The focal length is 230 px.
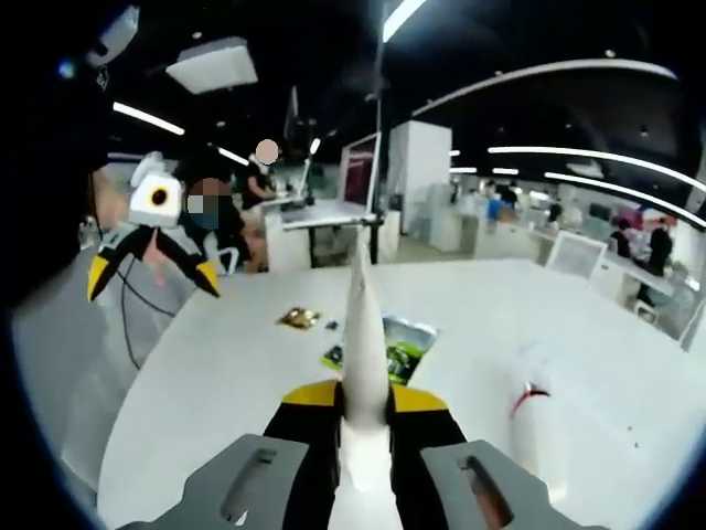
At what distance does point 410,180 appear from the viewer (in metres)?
4.033

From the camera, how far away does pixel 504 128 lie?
10.668 ft

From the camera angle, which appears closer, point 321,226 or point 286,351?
point 286,351

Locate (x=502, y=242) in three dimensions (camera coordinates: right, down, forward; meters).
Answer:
(1.559, -0.397, 2.354)

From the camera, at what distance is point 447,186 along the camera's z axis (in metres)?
3.723

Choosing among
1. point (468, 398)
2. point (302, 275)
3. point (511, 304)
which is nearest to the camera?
point (468, 398)

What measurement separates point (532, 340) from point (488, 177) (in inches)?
199.20

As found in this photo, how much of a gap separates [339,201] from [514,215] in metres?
2.609

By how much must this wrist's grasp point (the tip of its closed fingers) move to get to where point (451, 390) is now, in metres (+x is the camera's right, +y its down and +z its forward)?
(0.089, 0.079, 0.114)

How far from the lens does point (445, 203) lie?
3732 millimetres

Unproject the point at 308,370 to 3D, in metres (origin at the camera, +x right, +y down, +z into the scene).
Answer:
(-0.072, 0.116, 0.269)

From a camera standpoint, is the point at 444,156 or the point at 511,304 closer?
the point at 511,304

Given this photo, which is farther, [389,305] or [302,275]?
[302,275]

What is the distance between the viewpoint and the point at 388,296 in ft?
1.584

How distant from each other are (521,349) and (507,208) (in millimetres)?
2854

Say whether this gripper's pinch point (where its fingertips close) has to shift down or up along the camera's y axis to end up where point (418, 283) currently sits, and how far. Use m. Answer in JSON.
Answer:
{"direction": "up", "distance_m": 0.040}

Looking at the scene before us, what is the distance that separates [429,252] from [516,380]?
3.542 meters

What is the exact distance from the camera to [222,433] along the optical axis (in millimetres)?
161

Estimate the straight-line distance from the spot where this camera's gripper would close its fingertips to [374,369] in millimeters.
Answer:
39

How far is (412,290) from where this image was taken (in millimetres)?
512

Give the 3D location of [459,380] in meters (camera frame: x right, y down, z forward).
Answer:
(0.116, 0.129, 0.256)

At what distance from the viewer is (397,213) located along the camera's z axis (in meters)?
2.037

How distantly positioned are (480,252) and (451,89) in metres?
2.611

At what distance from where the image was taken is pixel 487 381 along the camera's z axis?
0.820 ft

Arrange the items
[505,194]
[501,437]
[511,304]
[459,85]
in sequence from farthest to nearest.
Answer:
[505,194] > [459,85] > [511,304] > [501,437]

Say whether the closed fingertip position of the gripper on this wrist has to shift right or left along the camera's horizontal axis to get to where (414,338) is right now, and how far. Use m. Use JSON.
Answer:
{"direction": "right", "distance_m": 0.060}

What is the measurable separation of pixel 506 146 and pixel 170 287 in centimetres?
536.7
